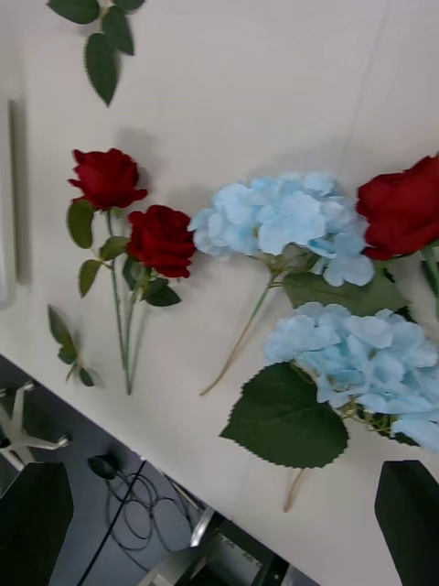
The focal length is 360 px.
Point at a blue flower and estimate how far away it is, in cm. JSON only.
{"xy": [384, 361], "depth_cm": 26.5}
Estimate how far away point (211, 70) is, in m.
0.37
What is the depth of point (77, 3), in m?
0.41
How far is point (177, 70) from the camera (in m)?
0.39
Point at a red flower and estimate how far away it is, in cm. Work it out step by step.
Location: (407, 212)
Edges: (396, 173), (409, 252)
Apparent size = √((409 − 396)² + (252 − 173)²) = 80 px
Physical size ≈ 5.9 cm
Depth = focal length × physical size / apparent size = 360 × 5.9 / 80 = 26.6 cm
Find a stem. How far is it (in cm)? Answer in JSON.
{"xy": [261, 299], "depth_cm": 37.7}
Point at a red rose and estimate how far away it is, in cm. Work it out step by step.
Location: (113, 178)
Edges: (69, 181), (138, 177)
Apparent size = √((138 − 69)² + (181 − 177)²) = 69 px
Physical size ≈ 8.3 cm
Depth = focal length × physical size / apparent size = 360 × 8.3 / 69 = 43.3 cm
